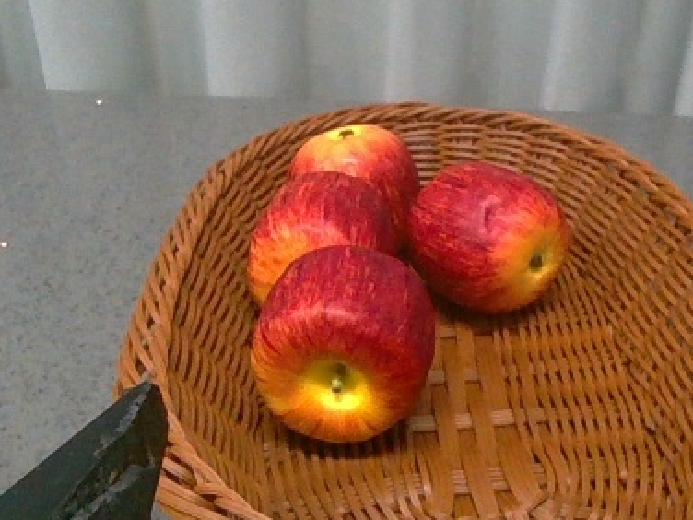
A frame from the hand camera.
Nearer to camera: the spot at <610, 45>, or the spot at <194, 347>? The spot at <194, 347>.
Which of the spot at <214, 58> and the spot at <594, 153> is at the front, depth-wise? The spot at <594, 153>.
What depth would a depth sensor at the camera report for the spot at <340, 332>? Approx. 24.4 cm.
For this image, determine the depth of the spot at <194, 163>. Approx. 53.3 cm.
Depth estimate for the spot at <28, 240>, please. Approx. 44.0 cm.
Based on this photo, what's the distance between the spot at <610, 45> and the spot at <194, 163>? Approx. 37.5 cm.
